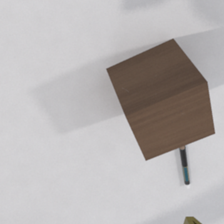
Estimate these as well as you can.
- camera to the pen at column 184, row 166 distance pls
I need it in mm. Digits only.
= 387
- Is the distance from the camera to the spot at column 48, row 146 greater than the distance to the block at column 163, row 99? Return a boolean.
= True
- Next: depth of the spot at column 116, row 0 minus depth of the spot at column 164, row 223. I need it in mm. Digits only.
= -272
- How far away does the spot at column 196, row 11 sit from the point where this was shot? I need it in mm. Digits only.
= 251
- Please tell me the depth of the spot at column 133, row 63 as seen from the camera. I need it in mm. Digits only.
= 258
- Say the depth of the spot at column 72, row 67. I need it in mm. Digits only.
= 256
